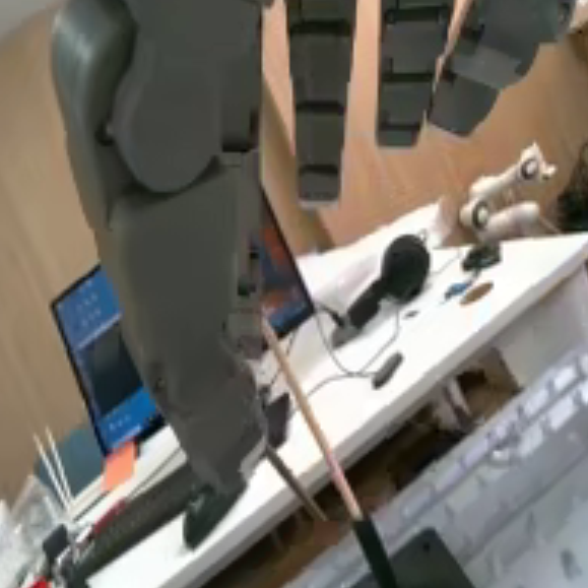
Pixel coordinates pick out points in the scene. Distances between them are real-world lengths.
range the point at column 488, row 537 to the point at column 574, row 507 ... 0.04 m
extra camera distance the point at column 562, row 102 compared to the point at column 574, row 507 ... 2.47 m
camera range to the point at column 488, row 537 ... 0.23 m
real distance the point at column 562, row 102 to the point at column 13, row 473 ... 3.91 m
